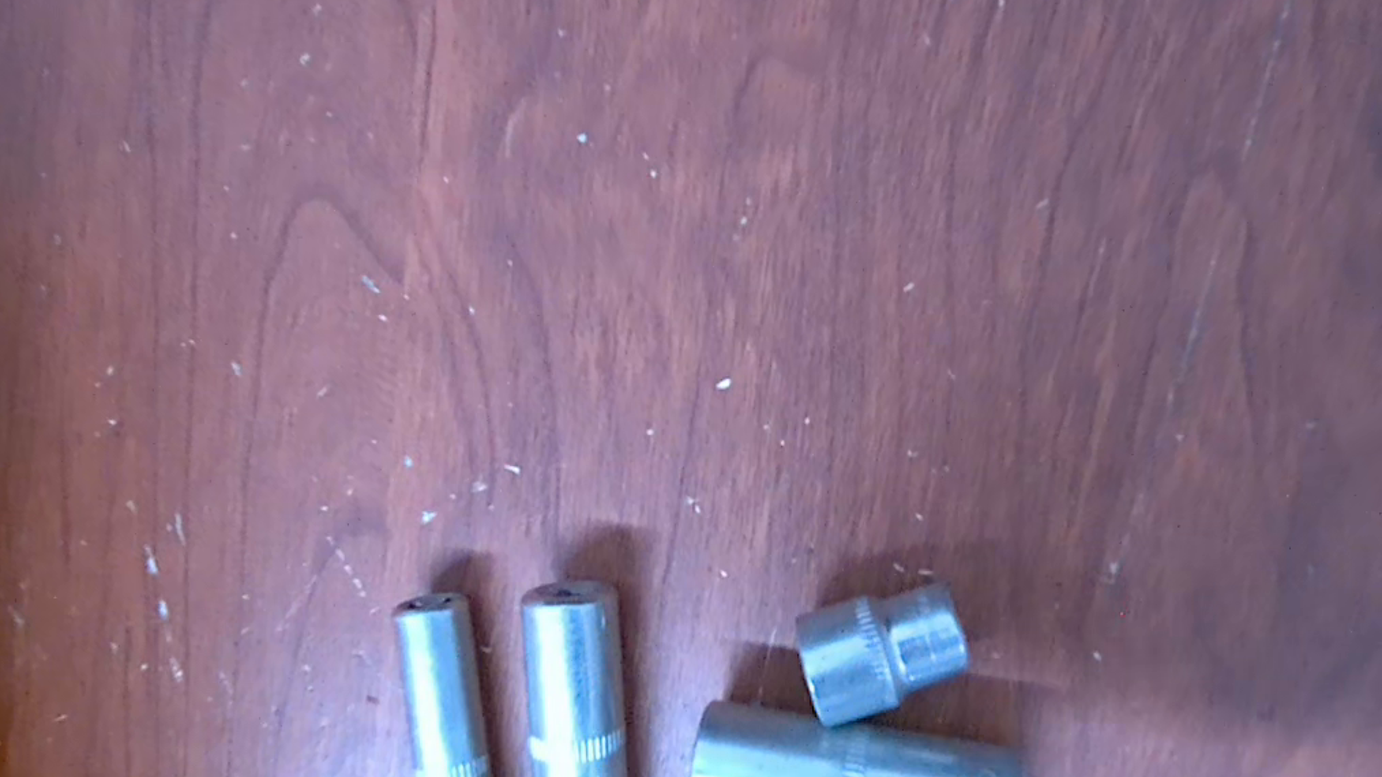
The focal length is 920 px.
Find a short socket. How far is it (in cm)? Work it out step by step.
Location: (879, 650)
Edges: (804, 674), (961, 628)
Apparent span = √((961 − 804)² + (674 − 628)²) = 164 px
Actual span ≈ 2.2 cm
Distance from the camera = focal length × actual span ÷ apparent span = 920 × 2.2 ÷ 164 = 12.3 cm
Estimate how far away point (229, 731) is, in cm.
16.4
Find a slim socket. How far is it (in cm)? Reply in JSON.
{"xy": [434, 622], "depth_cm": 14.3}
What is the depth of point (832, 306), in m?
0.14
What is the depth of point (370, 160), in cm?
14.7
